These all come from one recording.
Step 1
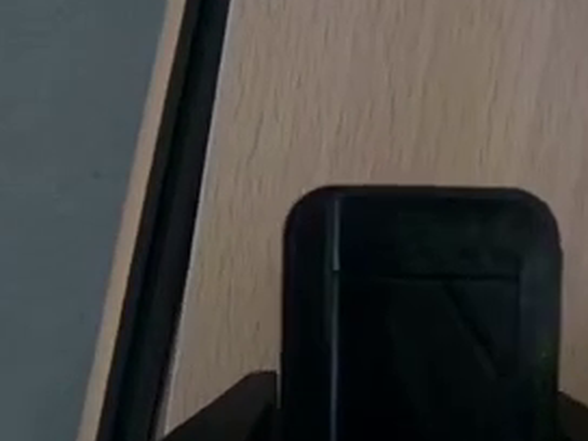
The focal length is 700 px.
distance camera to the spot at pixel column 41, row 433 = 1096 mm
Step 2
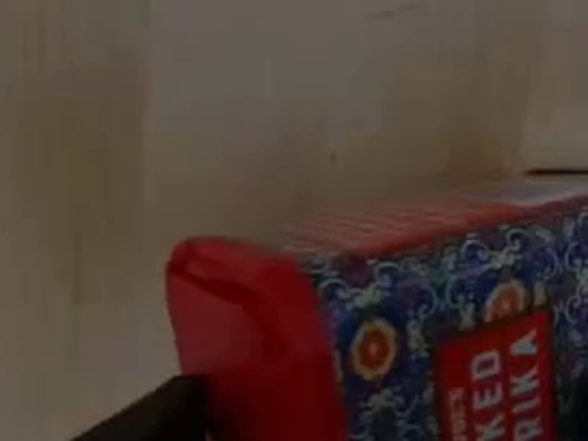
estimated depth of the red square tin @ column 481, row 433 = 97 mm
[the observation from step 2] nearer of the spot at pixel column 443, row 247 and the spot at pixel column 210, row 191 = the spot at pixel column 443, row 247
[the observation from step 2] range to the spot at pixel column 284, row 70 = 159 mm
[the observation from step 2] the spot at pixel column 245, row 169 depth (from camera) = 165 mm
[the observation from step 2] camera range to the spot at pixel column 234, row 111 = 163 mm
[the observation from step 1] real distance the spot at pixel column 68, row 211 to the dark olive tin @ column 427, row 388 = 1110 mm
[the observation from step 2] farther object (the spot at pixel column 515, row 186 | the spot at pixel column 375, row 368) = the spot at pixel column 515, row 186
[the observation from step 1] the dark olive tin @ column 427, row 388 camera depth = 73 mm
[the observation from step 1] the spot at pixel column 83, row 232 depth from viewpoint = 1115 mm
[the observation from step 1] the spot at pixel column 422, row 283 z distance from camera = 74 mm
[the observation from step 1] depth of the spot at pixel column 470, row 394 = 73 mm
